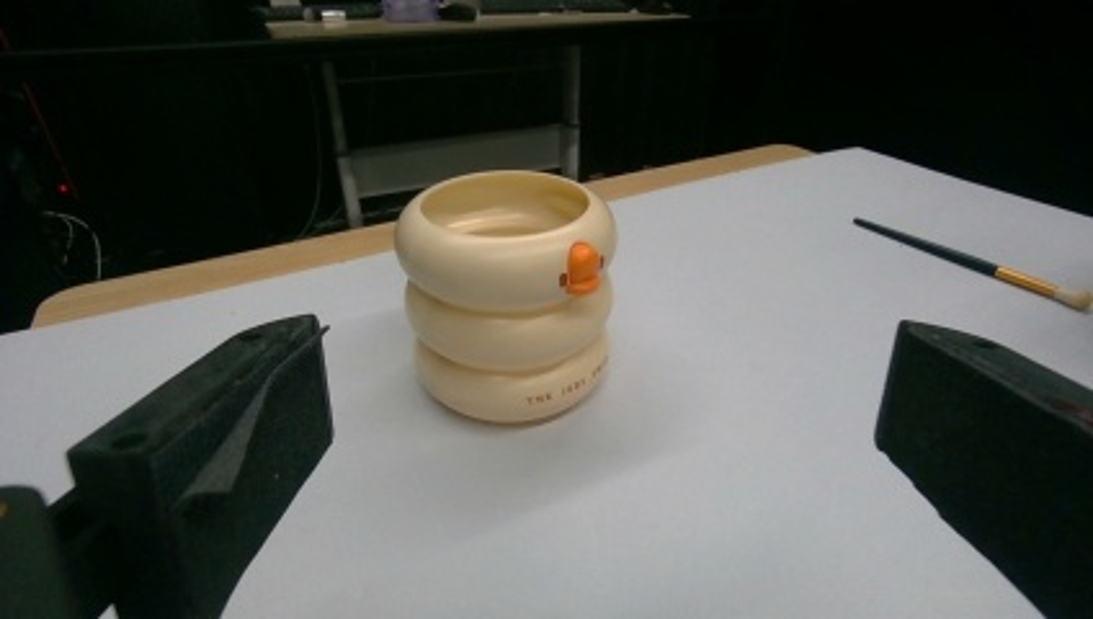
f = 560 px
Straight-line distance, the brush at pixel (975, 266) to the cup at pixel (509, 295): 37.3 cm.
